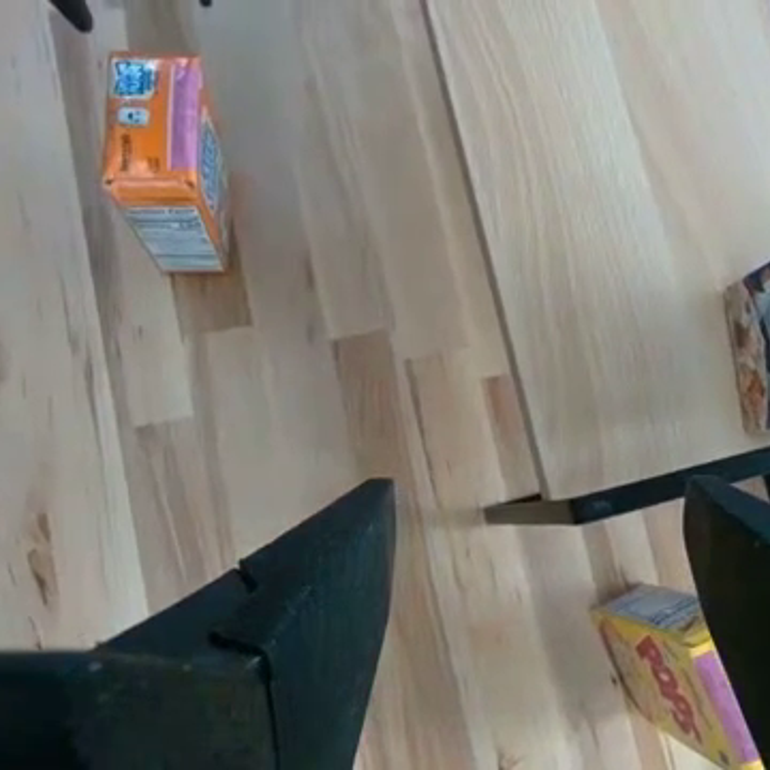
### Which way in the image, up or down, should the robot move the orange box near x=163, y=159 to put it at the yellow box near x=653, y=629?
down

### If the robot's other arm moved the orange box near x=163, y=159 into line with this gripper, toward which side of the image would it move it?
right

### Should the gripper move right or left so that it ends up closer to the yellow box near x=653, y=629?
right

